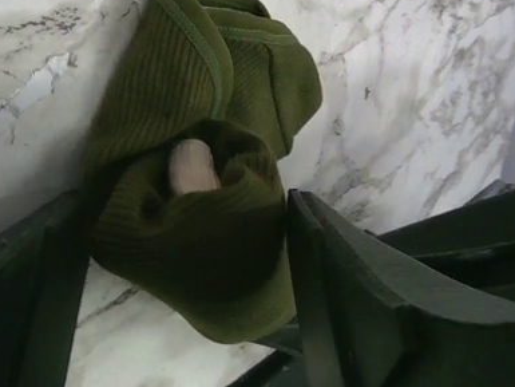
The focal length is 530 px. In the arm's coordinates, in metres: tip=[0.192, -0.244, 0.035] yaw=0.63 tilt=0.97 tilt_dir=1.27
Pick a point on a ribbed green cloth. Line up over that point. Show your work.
Ribbed green cloth: at (216, 72)
Going straight down, the gripper lands at: (186, 202)
Offset right in the picture: about 0.017 m
Offset up in the picture: about 0.035 m
Picture right, in the arm's axes = (cos(yaw), sin(yaw)) = (cos(0.63), sin(0.63)) = (0.808, 0.589)
Picture up, in the arm's axes = (-sin(yaw), cos(yaw)) = (-0.589, 0.808)
Move = offset right * picture right + offset up * picture up = 0.017 * (0.808, 0.589) + 0.035 * (-0.589, 0.808) = (-0.007, 0.038) m
New position = tip + move = (0.192, -0.244) + (-0.007, 0.038) = (0.185, -0.206) m
Length of the move = sqrt((-0.007)^2 + 0.038^2) = 0.039 m
Lined up to begin with (within 0.02 m)? 0.039 >= 0.02, so no
